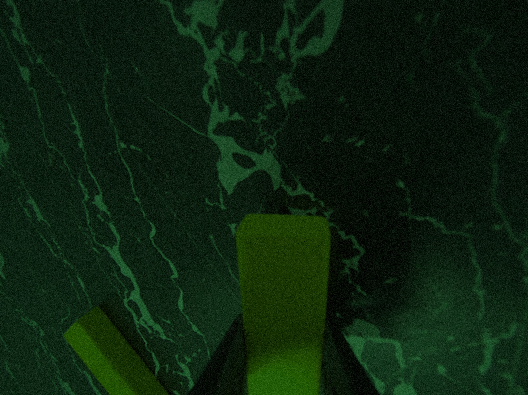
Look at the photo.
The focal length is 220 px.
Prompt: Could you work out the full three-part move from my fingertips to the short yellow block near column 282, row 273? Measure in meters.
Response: The move is 0.001 m to the left, 0.039 m up and 0.012 m back.

